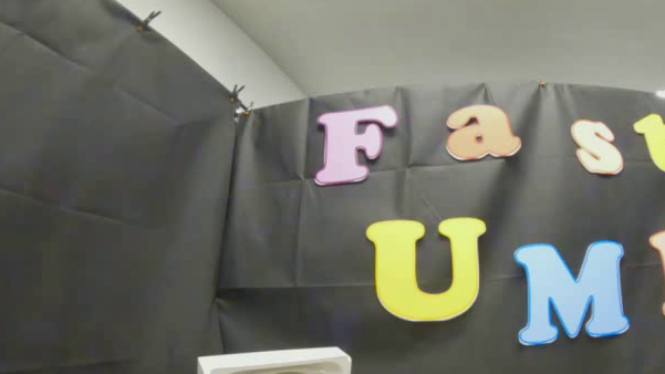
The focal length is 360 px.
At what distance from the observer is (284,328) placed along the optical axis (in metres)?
1.030

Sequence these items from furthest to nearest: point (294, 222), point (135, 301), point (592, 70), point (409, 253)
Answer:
point (592, 70) → point (294, 222) → point (409, 253) → point (135, 301)

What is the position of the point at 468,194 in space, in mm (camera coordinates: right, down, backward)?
(428, 13, -1065)

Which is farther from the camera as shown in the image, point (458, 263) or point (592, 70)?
point (592, 70)

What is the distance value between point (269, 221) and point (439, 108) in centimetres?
78.8

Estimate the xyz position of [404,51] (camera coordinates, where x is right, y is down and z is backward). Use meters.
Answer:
(0.573, -1.352, -2.809)

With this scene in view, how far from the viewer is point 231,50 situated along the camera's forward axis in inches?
102.62

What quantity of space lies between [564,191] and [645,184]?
1.108 ft

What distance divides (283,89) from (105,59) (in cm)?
259.9

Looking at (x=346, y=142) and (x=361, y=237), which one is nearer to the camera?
(x=361, y=237)

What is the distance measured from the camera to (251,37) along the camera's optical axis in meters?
2.940

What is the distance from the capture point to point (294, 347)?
98.5 cm

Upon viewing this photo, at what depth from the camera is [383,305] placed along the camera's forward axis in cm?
97.1

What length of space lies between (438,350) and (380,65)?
2840mm

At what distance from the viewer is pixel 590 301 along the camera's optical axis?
0.780 metres

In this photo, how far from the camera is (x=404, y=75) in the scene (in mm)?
3102

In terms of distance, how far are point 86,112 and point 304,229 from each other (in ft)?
2.720

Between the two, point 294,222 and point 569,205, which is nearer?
point 569,205

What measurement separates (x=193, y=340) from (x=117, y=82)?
3.163 ft

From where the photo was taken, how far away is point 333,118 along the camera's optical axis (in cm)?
142.3

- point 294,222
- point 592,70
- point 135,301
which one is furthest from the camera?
point 592,70

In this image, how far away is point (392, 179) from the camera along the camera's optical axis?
1.183 m

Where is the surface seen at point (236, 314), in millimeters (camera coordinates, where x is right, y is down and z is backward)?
(-341, 482, -1109)
